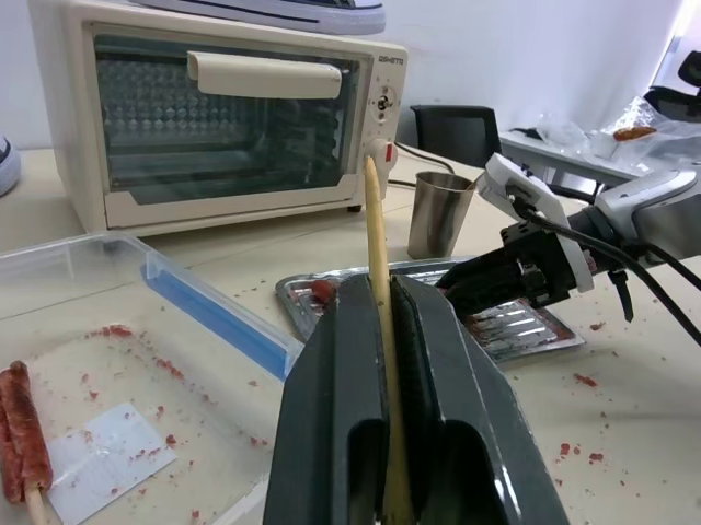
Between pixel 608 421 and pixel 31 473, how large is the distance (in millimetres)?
318

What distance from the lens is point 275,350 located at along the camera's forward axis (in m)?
0.24

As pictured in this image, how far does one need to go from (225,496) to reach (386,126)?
15.29 inches

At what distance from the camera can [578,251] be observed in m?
0.30

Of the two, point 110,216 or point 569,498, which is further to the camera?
point 110,216

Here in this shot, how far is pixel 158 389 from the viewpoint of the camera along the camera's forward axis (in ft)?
0.81

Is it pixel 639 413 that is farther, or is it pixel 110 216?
pixel 110 216

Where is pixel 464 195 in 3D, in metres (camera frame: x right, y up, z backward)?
(0.118, 0.070, -0.432)

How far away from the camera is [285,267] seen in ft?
1.31

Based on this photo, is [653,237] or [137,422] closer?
[137,422]

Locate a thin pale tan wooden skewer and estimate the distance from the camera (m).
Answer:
(375, 240), 0.109 m

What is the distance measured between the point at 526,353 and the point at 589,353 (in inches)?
2.53

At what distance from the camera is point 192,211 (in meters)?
0.38

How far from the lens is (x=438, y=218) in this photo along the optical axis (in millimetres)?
445

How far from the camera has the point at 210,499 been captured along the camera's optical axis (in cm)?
19.5

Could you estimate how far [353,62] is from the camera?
417 mm

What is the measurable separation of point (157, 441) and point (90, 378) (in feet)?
0.21

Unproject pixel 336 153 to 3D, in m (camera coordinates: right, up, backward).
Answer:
(-0.010, 0.118, -0.455)
